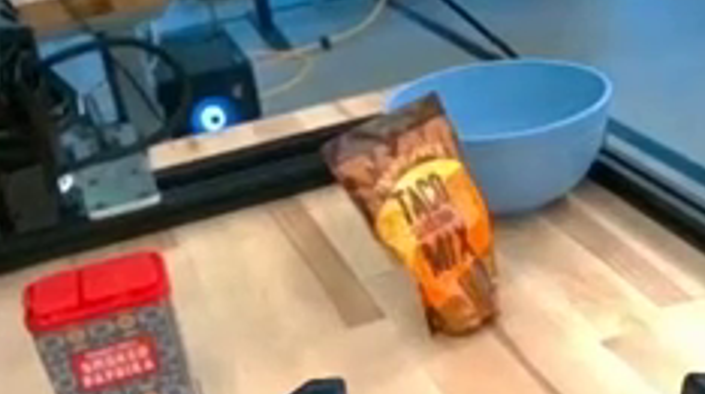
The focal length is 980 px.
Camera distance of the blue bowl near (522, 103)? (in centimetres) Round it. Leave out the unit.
70
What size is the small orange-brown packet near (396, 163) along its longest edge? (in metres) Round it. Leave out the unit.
0.12
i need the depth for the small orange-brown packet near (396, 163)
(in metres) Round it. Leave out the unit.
0.51
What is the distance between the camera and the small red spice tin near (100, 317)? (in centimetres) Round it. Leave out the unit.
44
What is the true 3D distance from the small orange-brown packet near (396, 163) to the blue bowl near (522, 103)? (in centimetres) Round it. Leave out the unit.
22
